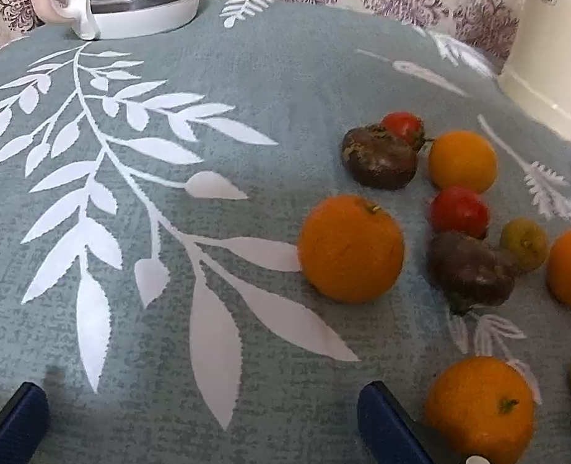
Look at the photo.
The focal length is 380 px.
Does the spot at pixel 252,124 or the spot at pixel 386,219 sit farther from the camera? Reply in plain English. Farther: the spot at pixel 252,124
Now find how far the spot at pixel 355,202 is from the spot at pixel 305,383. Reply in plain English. 6.5 cm
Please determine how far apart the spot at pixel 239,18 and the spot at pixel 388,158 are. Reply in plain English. About 29.2 cm apart.
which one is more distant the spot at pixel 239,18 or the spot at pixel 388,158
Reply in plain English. That's the spot at pixel 239,18.
